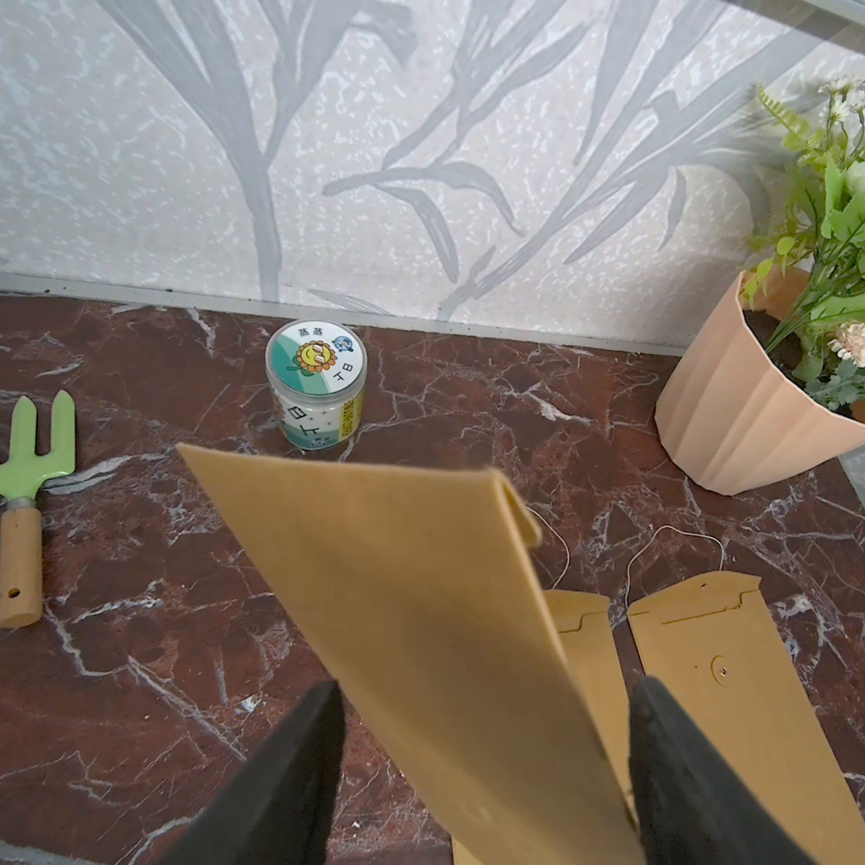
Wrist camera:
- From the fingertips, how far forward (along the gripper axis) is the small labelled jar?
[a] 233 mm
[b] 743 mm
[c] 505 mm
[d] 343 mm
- d
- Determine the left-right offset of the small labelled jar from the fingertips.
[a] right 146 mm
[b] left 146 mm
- b
